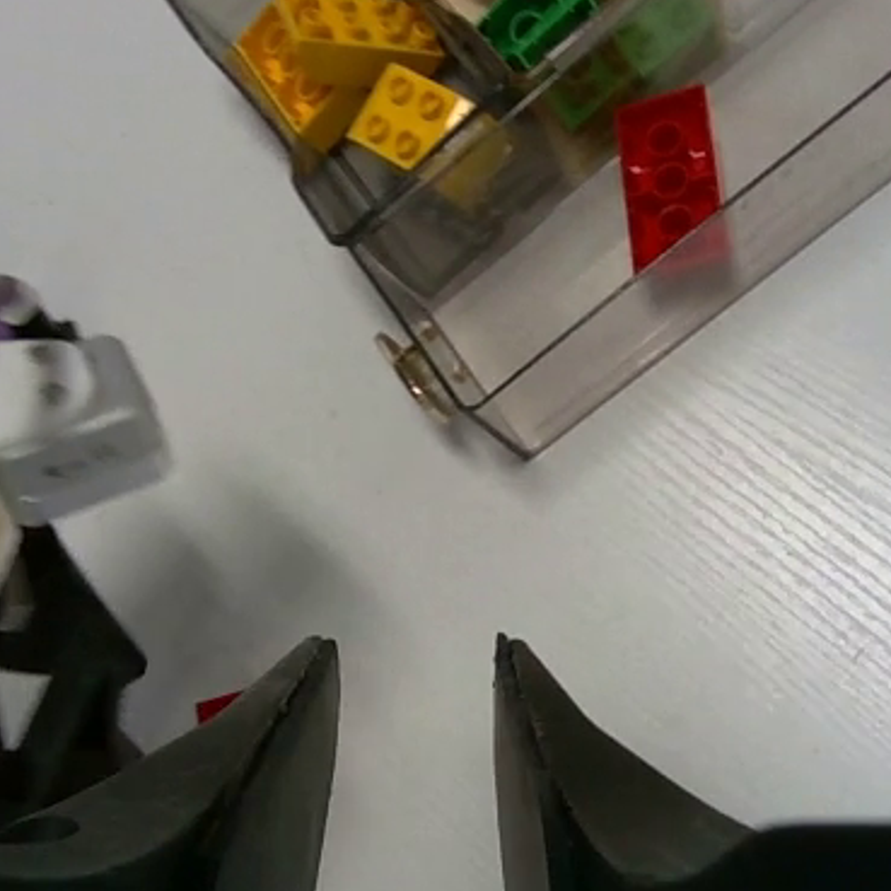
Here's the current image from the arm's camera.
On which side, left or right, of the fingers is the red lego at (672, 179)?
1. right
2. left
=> 1
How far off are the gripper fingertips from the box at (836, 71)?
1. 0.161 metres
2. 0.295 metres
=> 2
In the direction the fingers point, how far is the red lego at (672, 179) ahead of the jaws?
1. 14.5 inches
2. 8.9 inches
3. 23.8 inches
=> 2
